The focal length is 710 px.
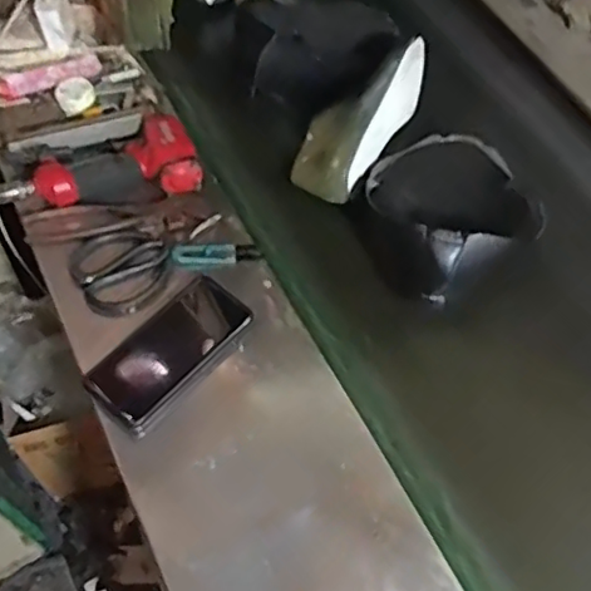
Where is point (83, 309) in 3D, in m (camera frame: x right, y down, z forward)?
(-0.217, 0.014, 0.724)

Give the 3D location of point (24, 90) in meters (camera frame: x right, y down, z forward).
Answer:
(-0.361, -0.273, 0.946)

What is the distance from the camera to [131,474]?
0.634m

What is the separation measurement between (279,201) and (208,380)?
25.8 centimetres

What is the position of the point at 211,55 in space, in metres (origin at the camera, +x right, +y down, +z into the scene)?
(-0.129, -0.366, 1.099)

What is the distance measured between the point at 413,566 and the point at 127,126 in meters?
0.590

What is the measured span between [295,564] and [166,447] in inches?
6.13

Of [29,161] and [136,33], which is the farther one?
[136,33]

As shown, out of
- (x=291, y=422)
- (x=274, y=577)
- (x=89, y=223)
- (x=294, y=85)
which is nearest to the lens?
(x=274, y=577)

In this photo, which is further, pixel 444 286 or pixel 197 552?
pixel 444 286

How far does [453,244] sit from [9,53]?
0.658 metres

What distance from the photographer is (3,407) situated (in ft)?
4.131

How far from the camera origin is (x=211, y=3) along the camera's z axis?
1073 mm

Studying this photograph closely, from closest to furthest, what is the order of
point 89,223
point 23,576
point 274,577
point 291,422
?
point 274,577 < point 291,422 < point 89,223 < point 23,576

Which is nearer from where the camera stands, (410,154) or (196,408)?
(196,408)

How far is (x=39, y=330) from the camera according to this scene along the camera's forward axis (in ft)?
3.871

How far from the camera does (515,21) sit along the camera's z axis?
1055 mm

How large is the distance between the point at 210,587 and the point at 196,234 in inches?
14.57

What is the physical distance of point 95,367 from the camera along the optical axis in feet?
2.224

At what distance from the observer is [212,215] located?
798 mm

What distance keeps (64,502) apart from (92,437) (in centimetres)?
31.9

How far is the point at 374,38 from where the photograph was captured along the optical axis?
1.026m

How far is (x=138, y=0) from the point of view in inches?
36.66
